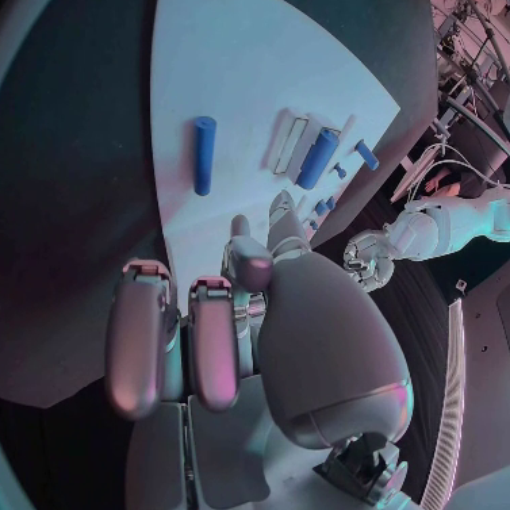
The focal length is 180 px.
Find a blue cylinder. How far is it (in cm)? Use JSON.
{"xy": [204, 127], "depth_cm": 9.7}
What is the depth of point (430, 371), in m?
1.258
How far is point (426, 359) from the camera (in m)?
1.295
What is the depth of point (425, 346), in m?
1.351
